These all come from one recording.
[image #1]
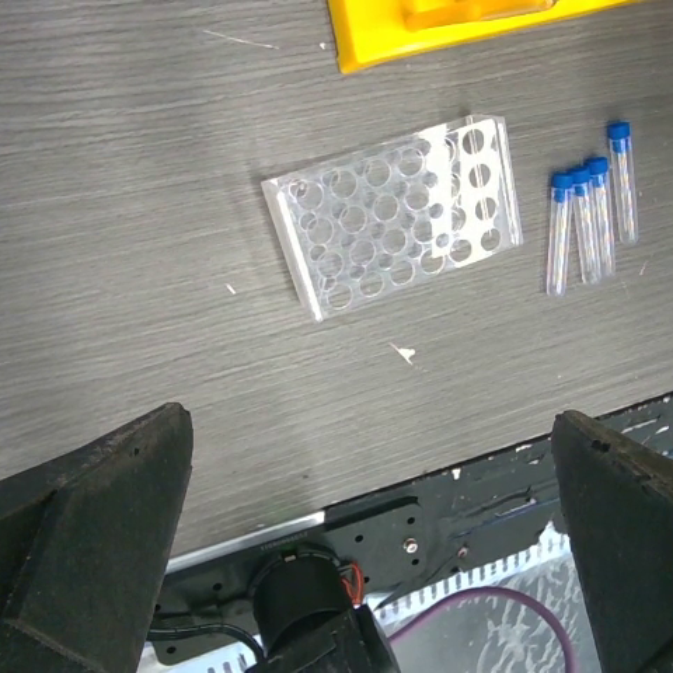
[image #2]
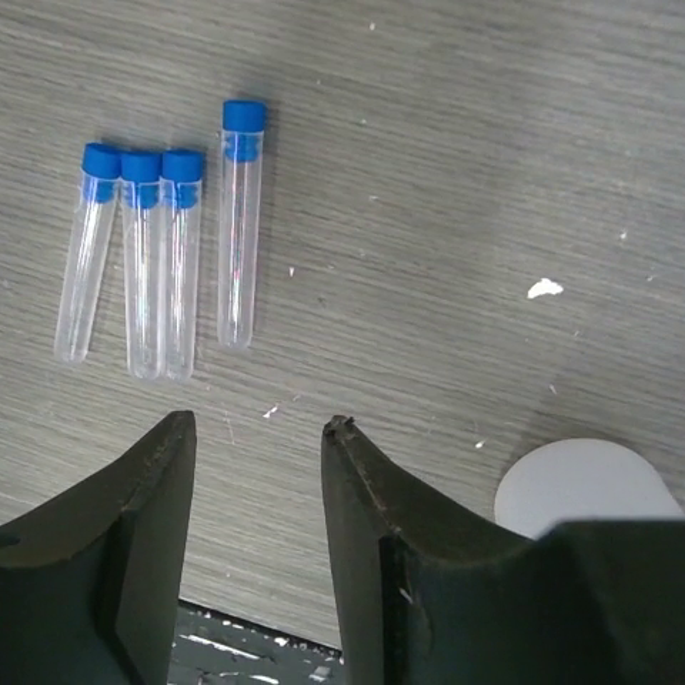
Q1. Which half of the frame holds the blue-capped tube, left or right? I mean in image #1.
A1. right

